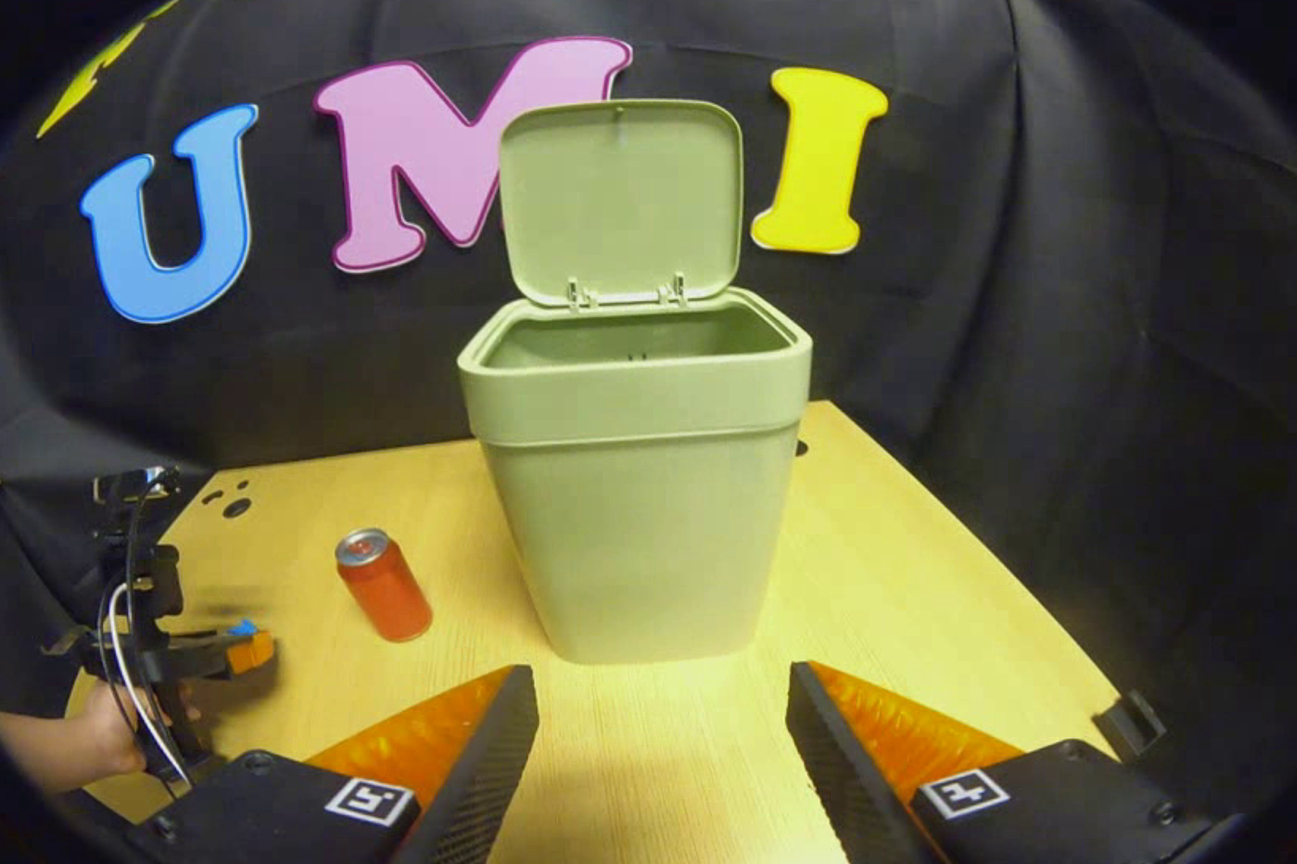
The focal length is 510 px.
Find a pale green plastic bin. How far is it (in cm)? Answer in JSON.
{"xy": [635, 371], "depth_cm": 24.5}
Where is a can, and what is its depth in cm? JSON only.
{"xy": [374, 569], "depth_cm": 37.4}
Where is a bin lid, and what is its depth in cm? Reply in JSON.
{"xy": [622, 170], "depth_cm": 34.1}
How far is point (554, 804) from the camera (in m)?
0.284
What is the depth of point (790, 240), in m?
0.578
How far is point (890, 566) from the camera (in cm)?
48.7
